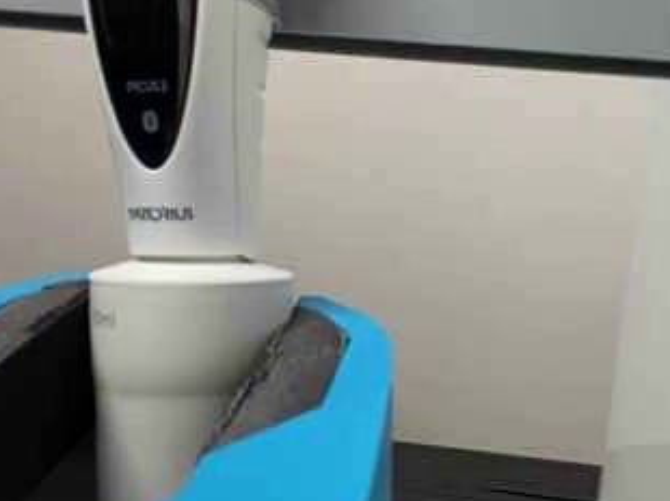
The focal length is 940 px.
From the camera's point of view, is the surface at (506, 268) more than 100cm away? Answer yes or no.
No
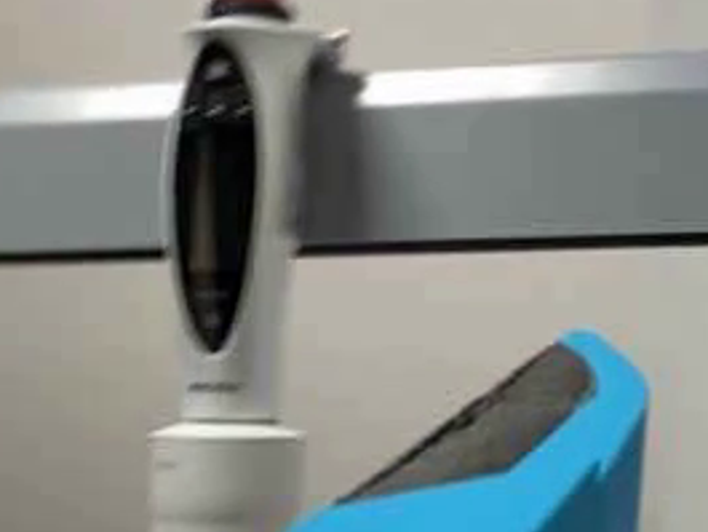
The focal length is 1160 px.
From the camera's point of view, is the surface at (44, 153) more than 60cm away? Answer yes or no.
No
